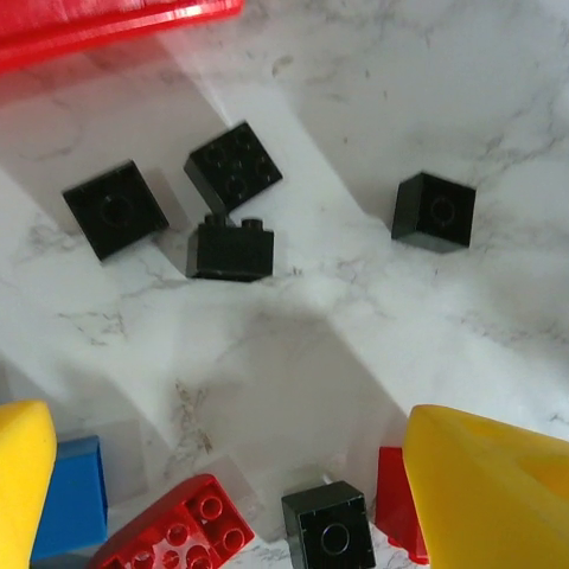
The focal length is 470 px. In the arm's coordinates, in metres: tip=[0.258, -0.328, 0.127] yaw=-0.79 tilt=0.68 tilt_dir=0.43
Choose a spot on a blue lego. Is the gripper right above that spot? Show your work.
Blue lego: pixel (75, 515)
Where the gripper would land: (161, 378)
Error right in the picture ≈ -0.033 m
Error up in the picture ≈ -0.045 m
Picture right, in the arm's axes = (cos(yaw), sin(yaw)) = (cos(-0.79), sin(-0.79)) = (0.704, -0.710)
Picture up, in the arm's axes = (-sin(yaw), cos(yaw)) = (0.710, 0.704)
Move = error right · picture right + error up · picture up = -0.033 · (0.704, -0.710) + (-0.045) · (0.710, 0.704) = (-0.055, -0.008) m
Target = tip + move = (0.258, -0.328) + (-0.055, -0.008) = (0.203, -0.336) m
Length of the move = √((-0.055)² + (-0.008)²) = 0.056 m
Lined up (within 0.02 m)? 0.056 ≥ 0.02, so no
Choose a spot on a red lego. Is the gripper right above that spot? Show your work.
Red lego: pixel (193, 528)
Where the gripper would land: (161, 378)
Error right in the picture ≈ 0.012 m
Error up in the picture ≈ -0.057 m
Picture right, in the arm's axes = (cos(yaw), sin(yaw)) = (cos(-0.79), sin(-0.79)) = (0.704, -0.710)
Picture up, in the arm's axes = (-sin(yaw), cos(yaw)) = (0.710, 0.704)
Move = error right · picture right + error up · picture up = 0.012 · (0.704, -0.710) + (-0.057) · (0.710, 0.704) = (-0.032, -0.049) m
Target = tip + move = (0.258, -0.328) + (-0.032, -0.049) = (0.226, -0.377) m
Length of the move = √((-0.032)² + (-0.049)²) = 0.059 m
Lined up (within 0.02 m)? 0.059 ≥ 0.02, so no
